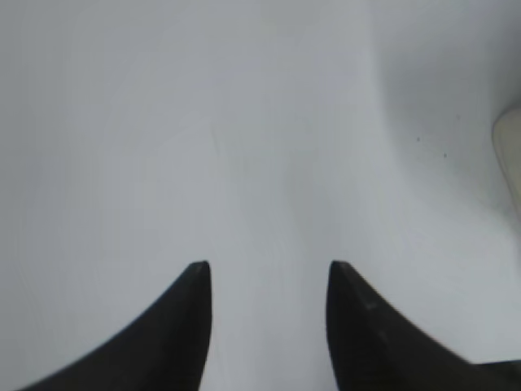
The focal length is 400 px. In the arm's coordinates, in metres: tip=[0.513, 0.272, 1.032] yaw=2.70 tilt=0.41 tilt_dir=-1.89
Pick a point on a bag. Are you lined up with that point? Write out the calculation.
Bag: at (509, 151)
Spot straight below the gripper: (278, 231)
Error right in the picture ≈ 0.189 m
Error up in the picture ≈ 0.071 m
Picture right, in the arm's axes = (cos(yaw), sin(yaw)) = (cos(2.70), sin(2.70)) = (-0.904, 0.427)
Picture up, in the arm's axes = (-sin(yaw), cos(yaw)) = (-0.427, -0.904)
Move = error right × picture right + error up × picture up = 0.189 × (-0.904, 0.427) + 0.071 × (-0.427, -0.904) = (-0.201, 0.017) m
Target = tip + move = (0.513, 0.272) + (-0.201, 0.017) = (0.312, 0.289) m
Length of the move = √((-0.201)² + 0.017²) = 0.202 m
Lined up (within 0.02 m)? 0.202 ≥ 0.02, so no
